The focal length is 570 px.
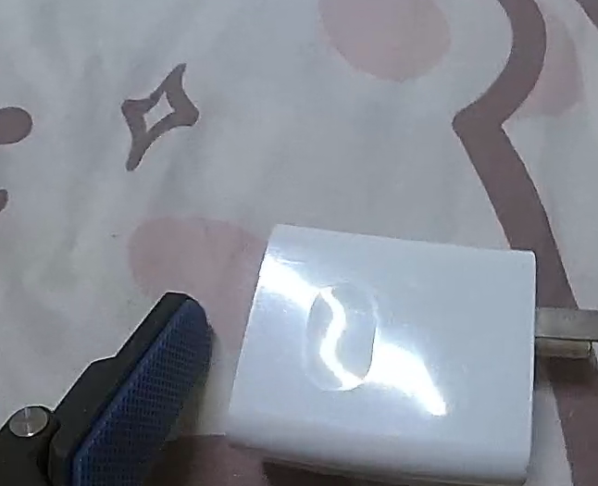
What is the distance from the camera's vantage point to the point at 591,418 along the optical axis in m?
0.10

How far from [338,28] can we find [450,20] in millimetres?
34

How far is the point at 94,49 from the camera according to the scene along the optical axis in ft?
0.54

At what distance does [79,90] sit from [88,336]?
0.08m

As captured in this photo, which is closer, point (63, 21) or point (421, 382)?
point (421, 382)

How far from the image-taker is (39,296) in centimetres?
12.7

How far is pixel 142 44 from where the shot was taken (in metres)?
0.17

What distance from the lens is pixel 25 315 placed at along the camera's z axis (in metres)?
0.12

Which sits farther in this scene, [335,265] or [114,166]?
[114,166]

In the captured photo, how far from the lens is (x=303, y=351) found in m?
0.10

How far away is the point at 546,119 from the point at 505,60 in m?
0.02

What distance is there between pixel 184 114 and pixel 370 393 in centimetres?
9.2

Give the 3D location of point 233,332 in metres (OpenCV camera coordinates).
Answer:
(-0.014, 0.019, 0.119)

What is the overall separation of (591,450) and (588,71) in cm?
10.5

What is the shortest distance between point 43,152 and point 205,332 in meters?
0.07

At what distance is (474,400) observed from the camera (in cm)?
8.6

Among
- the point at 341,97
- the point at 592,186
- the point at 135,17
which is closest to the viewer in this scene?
the point at 592,186

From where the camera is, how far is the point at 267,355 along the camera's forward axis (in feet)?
0.32

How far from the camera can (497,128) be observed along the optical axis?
0.445 ft

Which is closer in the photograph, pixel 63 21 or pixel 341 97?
pixel 341 97

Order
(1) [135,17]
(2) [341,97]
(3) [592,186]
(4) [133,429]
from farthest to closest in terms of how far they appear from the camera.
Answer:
(1) [135,17]
(2) [341,97]
(3) [592,186]
(4) [133,429]

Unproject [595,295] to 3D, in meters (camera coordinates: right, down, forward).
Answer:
(0.063, 0.013, 0.111)

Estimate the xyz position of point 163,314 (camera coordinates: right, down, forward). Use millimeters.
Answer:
(-26, 14, 108)
